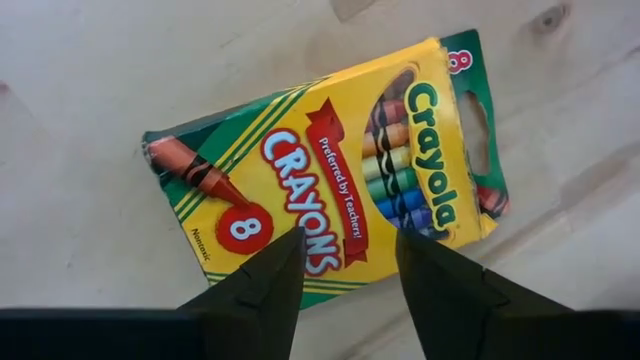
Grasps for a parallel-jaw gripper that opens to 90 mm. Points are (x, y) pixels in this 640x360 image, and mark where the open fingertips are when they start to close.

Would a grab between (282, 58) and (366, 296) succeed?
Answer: Yes

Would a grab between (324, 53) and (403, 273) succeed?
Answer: Yes

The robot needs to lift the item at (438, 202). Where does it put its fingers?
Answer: [[297, 52], [375, 292]]

